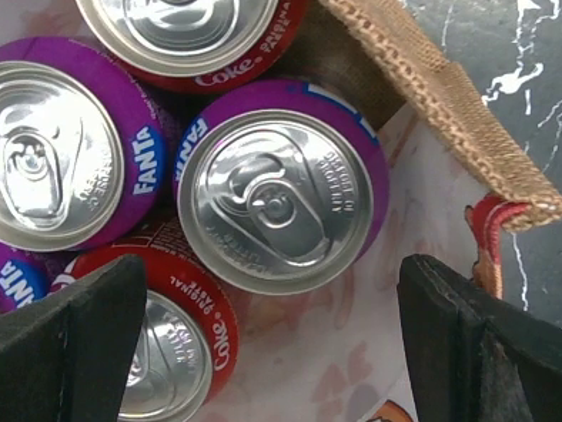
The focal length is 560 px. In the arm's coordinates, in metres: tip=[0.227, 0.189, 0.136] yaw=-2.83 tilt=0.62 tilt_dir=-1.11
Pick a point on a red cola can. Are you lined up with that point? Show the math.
Red cola can: pixel (183, 364)
Spot straight below the gripper: (276, 253)
Error right in the image ≈ -0.029 m
Error up in the image ≈ -0.037 m
Image right, in the arm's axes = (cos(yaw), sin(yaw)) = (cos(-2.83), sin(-2.83)) = (-0.952, -0.307)
Image up, in the arm's axes = (-sin(yaw), cos(yaw)) = (0.307, -0.952)
Move = error right × image right + error up × image up = -0.029 × (-0.952, -0.307) + (-0.037) × (0.307, -0.952) = (0.016, 0.044) m
New position = tip + move = (0.227, 0.189) + (0.016, 0.044) = (0.243, 0.233) m
Distance to move = √(0.016² + 0.044²) = 0.047 m
Lined up (within 0.02 m)? 0.047 ≥ 0.02, so no
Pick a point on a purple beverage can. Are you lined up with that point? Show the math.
Purple beverage can: pixel (56, 147)
Spot straight below the gripper: (276, 253)
Error right in the image ≈ -0.060 m
Error up in the image ≈ 0.029 m
Image right, in the arm's axes = (cos(yaw), sin(yaw)) = (cos(-2.83), sin(-2.83)) = (-0.952, -0.307)
Image up, in the arm's axes = (-sin(yaw), cos(yaw)) = (0.307, -0.952)
Move = error right × image right + error up × image up = -0.060 × (-0.952, -0.307) + 0.029 × (0.307, -0.952) = (0.066, -0.009) m
New position = tip + move = (0.227, 0.189) + (0.066, -0.009) = (0.293, 0.180) m
Distance to move = √(0.066² + (-0.009)²) = 0.067 m
Lined up (within 0.02 m)? 0.067 ≥ 0.02, so no
